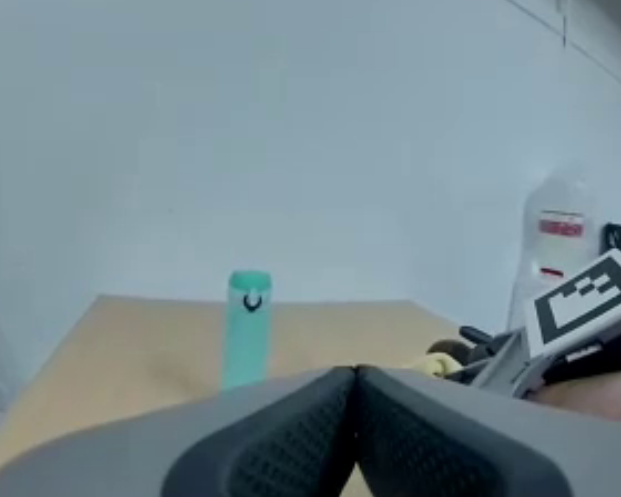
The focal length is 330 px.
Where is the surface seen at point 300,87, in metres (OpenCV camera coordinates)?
(-0.045, -0.541, 1.063)

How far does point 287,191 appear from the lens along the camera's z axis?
3.605ft

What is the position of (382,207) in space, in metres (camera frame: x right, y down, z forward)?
(0.263, -0.149, 1.207)

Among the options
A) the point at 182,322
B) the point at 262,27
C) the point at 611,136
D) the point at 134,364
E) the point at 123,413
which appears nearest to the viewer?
the point at 123,413

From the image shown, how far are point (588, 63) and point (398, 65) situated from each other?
1.611 meters

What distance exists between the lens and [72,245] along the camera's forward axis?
36.19 inches

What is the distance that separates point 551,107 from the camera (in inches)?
57.06

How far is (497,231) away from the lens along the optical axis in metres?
1.404

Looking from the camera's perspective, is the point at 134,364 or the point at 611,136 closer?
the point at 134,364

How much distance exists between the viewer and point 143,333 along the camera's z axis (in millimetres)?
782

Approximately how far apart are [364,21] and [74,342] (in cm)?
135.1

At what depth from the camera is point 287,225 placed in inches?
43.82

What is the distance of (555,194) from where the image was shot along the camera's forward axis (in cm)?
131.5

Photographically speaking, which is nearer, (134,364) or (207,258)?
(134,364)

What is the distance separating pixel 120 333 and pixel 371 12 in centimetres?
134.0

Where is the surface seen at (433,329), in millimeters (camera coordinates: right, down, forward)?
(360, 249, 958)

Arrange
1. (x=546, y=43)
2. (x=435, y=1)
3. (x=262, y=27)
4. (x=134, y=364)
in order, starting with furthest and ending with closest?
(x=546, y=43) > (x=435, y=1) > (x=262, y=27) > (x=134, y=364)

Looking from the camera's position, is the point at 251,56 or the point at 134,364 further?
the point at 251,56

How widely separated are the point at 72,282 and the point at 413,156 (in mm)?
1237

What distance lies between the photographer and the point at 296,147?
1.087 m

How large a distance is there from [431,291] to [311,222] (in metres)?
0.586

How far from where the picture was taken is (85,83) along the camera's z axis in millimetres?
866

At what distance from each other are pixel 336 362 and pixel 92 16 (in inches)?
47.91
